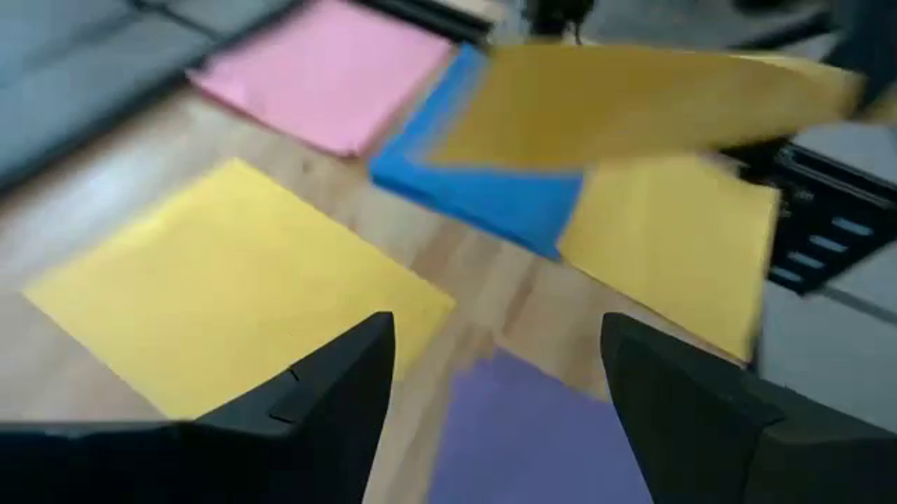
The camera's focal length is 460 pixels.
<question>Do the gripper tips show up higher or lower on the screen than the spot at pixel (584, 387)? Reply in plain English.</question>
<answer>The gripper tips are higher in the image.</answer>
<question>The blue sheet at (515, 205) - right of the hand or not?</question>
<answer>Yes</answer>
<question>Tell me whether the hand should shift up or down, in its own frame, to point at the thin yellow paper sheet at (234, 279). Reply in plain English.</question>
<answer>Move down.</answer>
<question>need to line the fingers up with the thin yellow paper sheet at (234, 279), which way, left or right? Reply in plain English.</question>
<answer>My answer: left.</answer>
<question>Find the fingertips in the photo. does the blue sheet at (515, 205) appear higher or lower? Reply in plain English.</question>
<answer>The blue sheet at (515, 205) is higher in the photo.</answer>
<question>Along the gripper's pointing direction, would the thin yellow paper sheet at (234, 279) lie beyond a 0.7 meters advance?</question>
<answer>No</answer>
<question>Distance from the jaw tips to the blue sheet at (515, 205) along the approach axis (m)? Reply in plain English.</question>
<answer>Roughly 0.436 meters.</answer>
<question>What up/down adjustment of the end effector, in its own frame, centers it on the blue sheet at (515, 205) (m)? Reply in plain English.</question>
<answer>The gripper should go 0.073 meters down.</answer>
